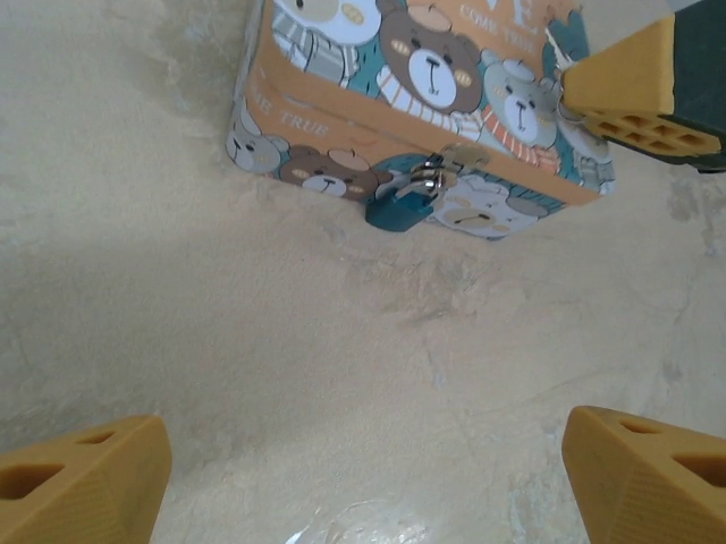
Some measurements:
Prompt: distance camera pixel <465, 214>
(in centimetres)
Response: 23.3 centimetres

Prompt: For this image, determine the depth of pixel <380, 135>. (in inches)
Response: 6.7 inches

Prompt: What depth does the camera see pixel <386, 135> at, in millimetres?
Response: 171 millimetres

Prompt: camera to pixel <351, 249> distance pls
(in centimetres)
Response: 21.7 centimetres

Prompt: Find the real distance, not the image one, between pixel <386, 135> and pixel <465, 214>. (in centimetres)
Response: 8.0 centimetres

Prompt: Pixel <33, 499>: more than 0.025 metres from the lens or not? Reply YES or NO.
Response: YES

